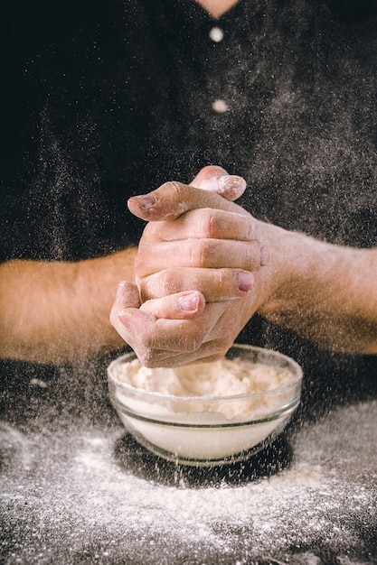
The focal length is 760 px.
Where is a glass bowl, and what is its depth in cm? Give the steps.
Location: (207, 413)
Edges: (120, 419), (297, 404)
Apparent span = sqrt((297 - 120)**2 + (419 - 404)**2) = 178 px
True span ~ 13.0 cm
Distance = focal length * true span / apparent span = 760 * 13.0 / 178 = 55.5 cm
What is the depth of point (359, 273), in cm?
73.8
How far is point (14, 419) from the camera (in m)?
0.680
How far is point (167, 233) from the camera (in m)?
0.580
